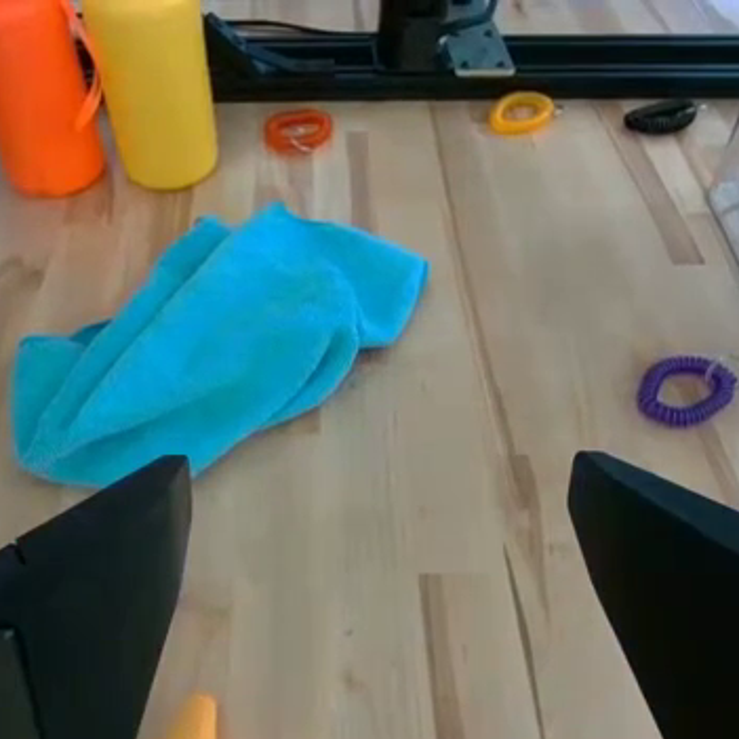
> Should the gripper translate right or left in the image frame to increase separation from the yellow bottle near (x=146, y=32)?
Right
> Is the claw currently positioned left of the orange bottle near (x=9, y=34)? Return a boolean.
False
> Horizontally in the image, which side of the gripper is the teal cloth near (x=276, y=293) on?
Left
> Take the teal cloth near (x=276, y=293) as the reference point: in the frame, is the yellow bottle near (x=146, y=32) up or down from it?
Up
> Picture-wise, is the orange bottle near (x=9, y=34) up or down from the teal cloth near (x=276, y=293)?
Up
